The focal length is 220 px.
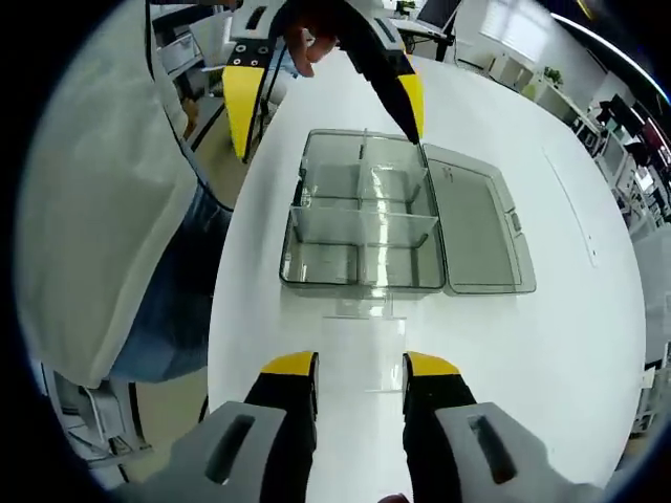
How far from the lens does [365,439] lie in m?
0.136

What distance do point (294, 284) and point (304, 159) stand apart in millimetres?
108

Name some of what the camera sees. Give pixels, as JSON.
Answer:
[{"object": "clear plastic compartment box", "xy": [362, 225]}, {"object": "small transparent divider", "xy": [363, 308]}]

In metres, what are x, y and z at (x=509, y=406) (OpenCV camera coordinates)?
(0.164, 0.158, 0.145)

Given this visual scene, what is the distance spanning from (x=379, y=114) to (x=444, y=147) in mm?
114

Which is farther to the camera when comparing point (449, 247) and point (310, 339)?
point (449, 247)

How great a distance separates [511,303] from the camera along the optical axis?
19.1 centimetres

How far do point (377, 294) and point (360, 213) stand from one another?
0.196 ft

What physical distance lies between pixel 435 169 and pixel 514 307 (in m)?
0.177

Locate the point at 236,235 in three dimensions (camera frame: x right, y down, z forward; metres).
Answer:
(-0.117, -0.020, 0.202)

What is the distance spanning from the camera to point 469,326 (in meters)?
0.180

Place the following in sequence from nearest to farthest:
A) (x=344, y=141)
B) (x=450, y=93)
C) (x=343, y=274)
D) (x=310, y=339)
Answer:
(x=310, y=339) < (x=343, y=274) < (x=344, y=141) < (x=450, y=93)

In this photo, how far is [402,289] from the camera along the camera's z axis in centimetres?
14.3

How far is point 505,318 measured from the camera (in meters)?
0.184

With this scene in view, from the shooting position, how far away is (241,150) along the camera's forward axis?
0.082 m

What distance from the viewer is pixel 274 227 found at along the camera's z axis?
0.208m

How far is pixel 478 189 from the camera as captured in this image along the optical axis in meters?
0.228

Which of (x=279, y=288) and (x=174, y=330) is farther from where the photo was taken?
(x=174, y=330)
